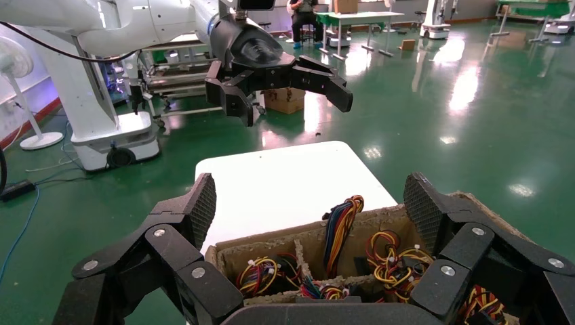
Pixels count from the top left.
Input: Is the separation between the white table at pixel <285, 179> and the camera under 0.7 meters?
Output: no
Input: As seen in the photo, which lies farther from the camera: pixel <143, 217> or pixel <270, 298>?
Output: pixel <143, 217>
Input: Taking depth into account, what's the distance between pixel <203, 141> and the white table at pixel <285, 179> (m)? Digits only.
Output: 2.01
